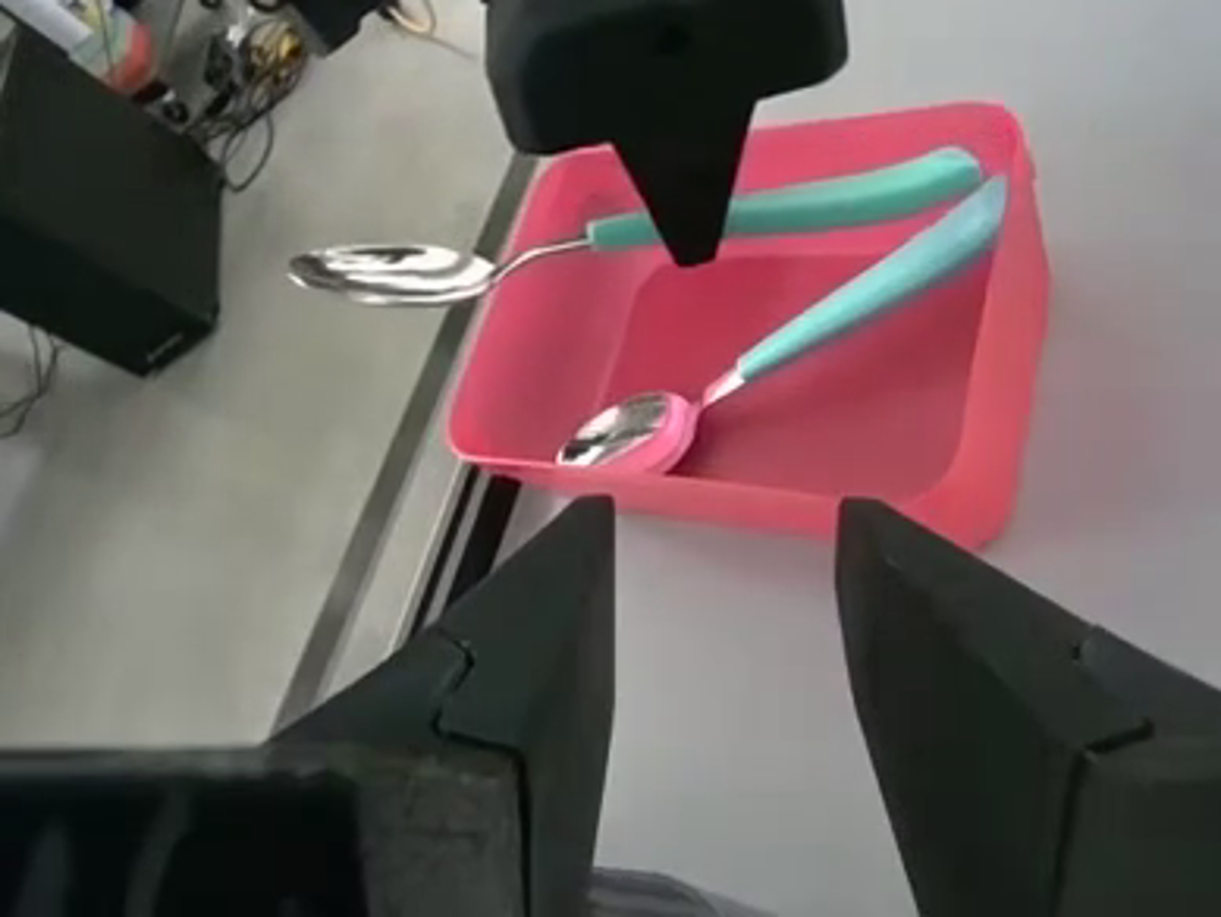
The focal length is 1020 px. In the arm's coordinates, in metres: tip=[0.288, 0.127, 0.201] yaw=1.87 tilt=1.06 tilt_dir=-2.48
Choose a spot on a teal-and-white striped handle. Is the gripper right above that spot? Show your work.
Teal-and-white striped handle: pixel (946, 246)
Spot straight below the gripper: (1123, 838)
Error right in the image ≈ 0.000 m
Error up in the image ≈ 0.159 m
Image right, in the arm's axes = (cos(yaw), sin(yaw)) = (cos(1.87), sin(1.87)) = (-0.295, 0.956)
Image up, in the arm's axes = (-sin(yaw), cos(yaw)) = (-0.956, -0.295)
Move = error right * image right + error up * image up = 0.000 * (-0.295, 0.956) + 0.159 * (-0.956, -0.295) = (-0.152, -0.047) m
New position = tip + move = (0.288, 0.127) + (-0.152, -0.047) = (0.136, 0.080) m
Length of the move = sqrt((-0.152)^2 + (-0.047)^2) = 0.159 m
Lined up (within 0.02 m)? 0.159 >= 0.02, so no
